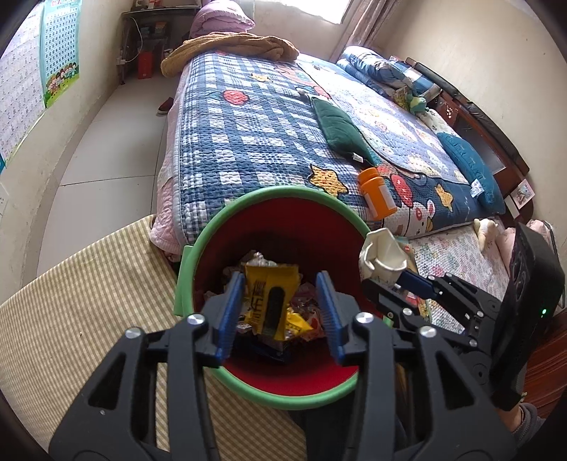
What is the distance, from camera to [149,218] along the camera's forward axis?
0.32m

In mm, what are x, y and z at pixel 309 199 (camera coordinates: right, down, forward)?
(34, -28, 263)

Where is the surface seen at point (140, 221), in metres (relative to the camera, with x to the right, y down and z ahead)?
(-0.230, -0.002, 0.300)

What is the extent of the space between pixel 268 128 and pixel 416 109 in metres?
1.66

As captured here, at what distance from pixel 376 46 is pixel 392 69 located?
4.111 feet

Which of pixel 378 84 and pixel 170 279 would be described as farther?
pixel 378 84

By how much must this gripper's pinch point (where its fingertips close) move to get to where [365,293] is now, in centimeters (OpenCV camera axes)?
(6.9, 2.3, 3.2)

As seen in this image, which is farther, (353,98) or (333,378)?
(353,98)

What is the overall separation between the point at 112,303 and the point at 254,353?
23.0 centimetres

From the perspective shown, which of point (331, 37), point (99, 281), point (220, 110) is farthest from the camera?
point (331, 37)

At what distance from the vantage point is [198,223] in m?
0.29

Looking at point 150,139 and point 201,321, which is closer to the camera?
point 201,321

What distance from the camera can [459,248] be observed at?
658mm

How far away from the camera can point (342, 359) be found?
0.07 metres

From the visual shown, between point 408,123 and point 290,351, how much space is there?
1.42 metres

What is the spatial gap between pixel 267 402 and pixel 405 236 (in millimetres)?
567

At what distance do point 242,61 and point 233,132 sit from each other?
0.69 m

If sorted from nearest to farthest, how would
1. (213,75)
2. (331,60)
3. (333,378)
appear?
1. (333,378)
2. (213,75)
3. (331,60)

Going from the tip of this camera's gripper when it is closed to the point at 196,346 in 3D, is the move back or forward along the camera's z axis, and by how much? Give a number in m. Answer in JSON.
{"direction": "back", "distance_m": 0.063}

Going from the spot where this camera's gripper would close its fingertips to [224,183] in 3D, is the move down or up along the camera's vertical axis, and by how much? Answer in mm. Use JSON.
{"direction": "up", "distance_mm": 96}

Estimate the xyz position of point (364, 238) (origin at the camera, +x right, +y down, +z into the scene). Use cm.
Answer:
(10.7, 2.1, 27.0)

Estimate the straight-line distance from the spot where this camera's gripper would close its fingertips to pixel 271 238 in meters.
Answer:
0.22

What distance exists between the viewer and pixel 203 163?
344 mm

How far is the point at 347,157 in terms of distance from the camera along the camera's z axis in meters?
0.53

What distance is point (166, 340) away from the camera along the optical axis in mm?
71

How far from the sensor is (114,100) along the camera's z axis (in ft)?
3.67

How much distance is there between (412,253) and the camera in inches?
20.31
